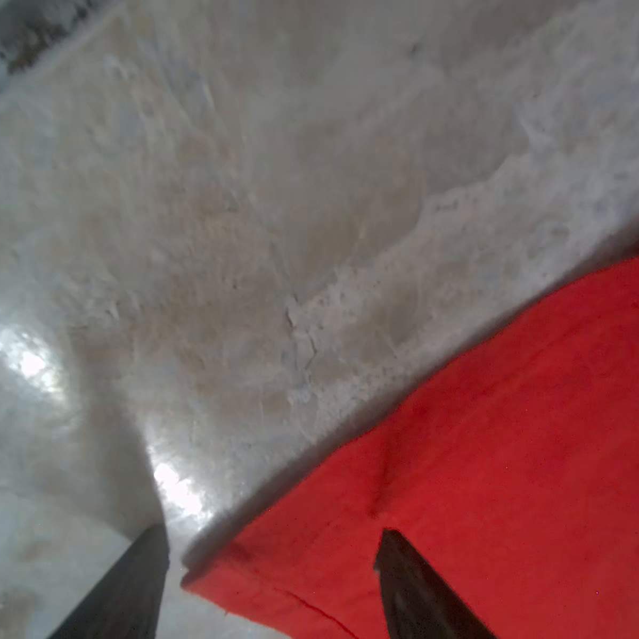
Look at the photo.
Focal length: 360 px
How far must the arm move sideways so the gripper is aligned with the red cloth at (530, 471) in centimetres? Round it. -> right by 8 cm
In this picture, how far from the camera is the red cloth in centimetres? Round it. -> roughly 12 cm
